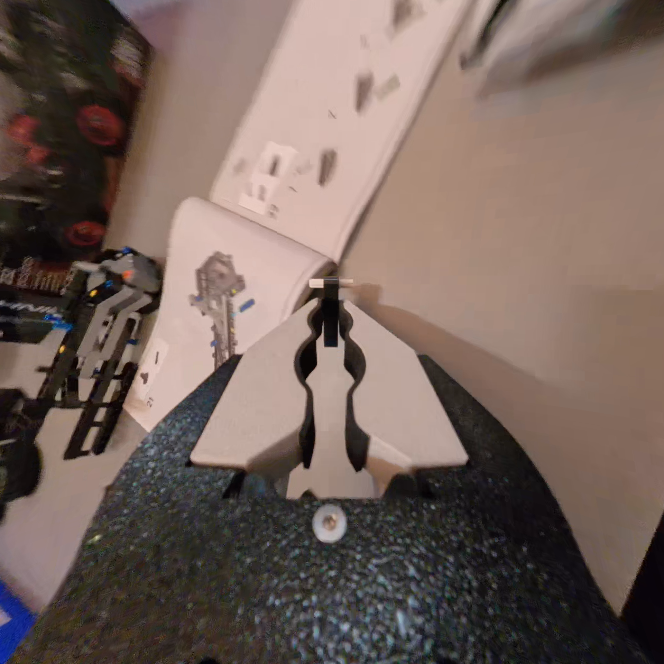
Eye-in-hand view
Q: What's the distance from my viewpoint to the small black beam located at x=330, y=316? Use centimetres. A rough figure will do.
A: Maybe 15 centimetres.
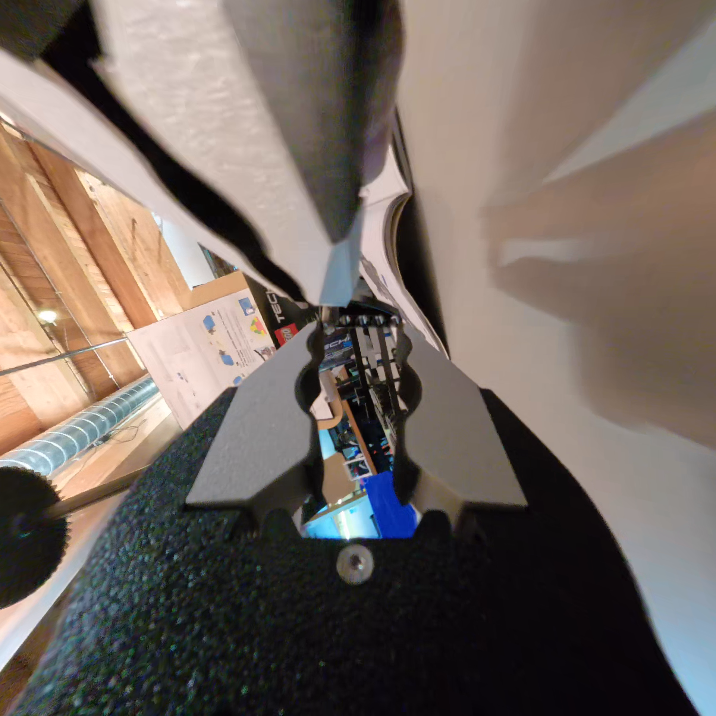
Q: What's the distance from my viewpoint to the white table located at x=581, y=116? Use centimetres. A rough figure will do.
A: Maybe 8 centimetres.
